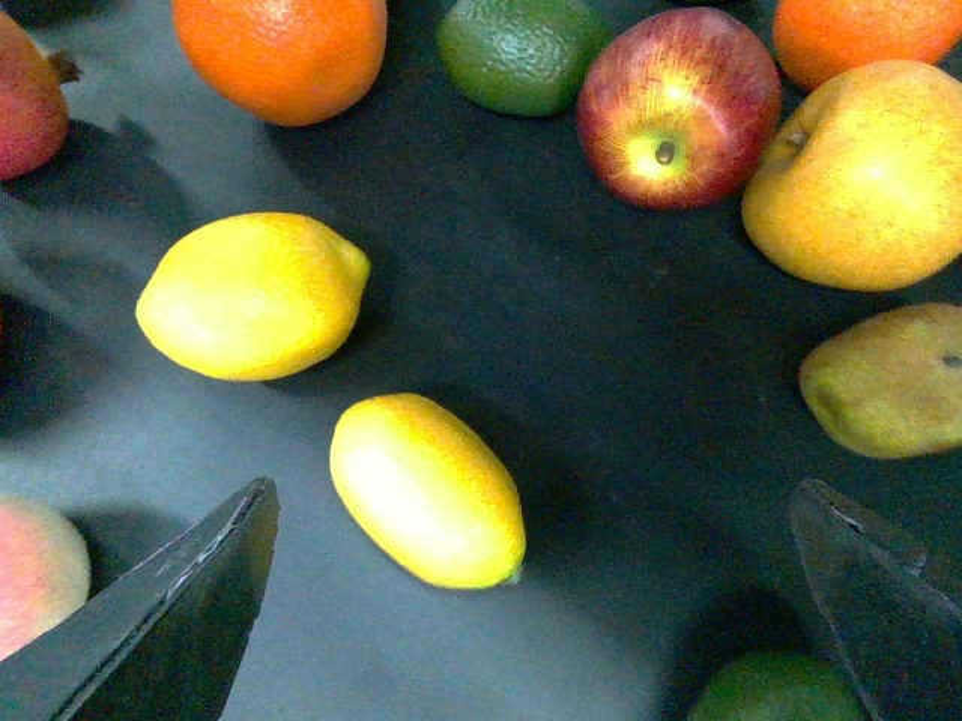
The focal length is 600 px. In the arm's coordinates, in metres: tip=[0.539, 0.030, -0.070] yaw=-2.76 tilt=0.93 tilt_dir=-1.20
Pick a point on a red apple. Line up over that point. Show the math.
Red apple: pixel (680, 98)
Spot straight below the gripper: (494, 563)
Error right in the picture ≈ 0.067 m
Error up in the picture ≈ 0.167 m
Picture right, in the arm's axes = (cos(yaw), sin(yaw)) = (cos(-2.76), sin(-2.76)) = (-0.928, -0.372)
Picture up, in the arm's axes = (-sin(yaw), cos(yaw)) = (0.372, -0.928)
Move = error right · picture right + error up · picture up = 0.067 · (-0.928, -0.372) + 0.167 · (0.372, -0.928) = (0.000, -0.180) m
New position = tip + move = (0.539, 0.030) + (0.000, -0.180) = (0.539, -0.150) m
Distance to move = √(0.000² + (-0.180)²) = 0.180 m
Lined up already (within 0.02 m)? 0.180 ≥ 0.02, so no
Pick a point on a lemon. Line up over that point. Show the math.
Lemon: pixel (251, 299)
Spot straight below the gripper: (494, 563)
Error right in the picture ≈ -0.090 m
Error up in the picture ≈ 0.088 m
Picture right, in the arm's axes = (cos(yaw), sin(yaw)) = (cos(-2.76), sin(-2.76)) = (-0.928, -0.372)
Picture up, in the arm's axes = (-sin(yaw), cos(yaw)) = (0.372, -0.928)
Move = error right · picture right + error up · picture up = -0.090 · (-0.928, -0.372) + 0.088 · (0.372, -0.928) = (0.116, -0.048) m
New position = tip + move = (0.539, 0.030) + (0.116, -0.048) = (0.655, -0.018) m
Distance to move = √(0.116² + (-0.048)²) = 0.126 m
Lined up already (within 0.02 m)? 0.126 ≥ 0.02, so no
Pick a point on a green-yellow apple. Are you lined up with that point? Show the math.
Green-yellow apple: pixel (853, 196)
Spot straight below the gripper: (494, 563)
Error right in the picture ≈ 0.127 m
Error up in the picture ≈ 0.126 m
Picture right, in the arm's axes = (cos(yaw), sin(yaw)) = (cos(-2.76), sin(-2.76)) = (-0.928, -0.372)
Picture up, in the arm's axes = (-sin(yaw), cos(yaw)) = (0.372, -0.928)
Move = error right · picture right + error up · picture up = 0.127 · (-0.928, -0.372) + 0.126 · (0.372, -0.928) = (-0.071, -0.164) m
New position = tip + move = (0.539, 0.030) + (-0.071, -0.164) = (0.468, -0.134) m
Distance to move = √((-0.071)² + (-0.164)²) = 0.179 m
Lined up (within 0.02 m)? 0.179 ≥ 0.02, so no
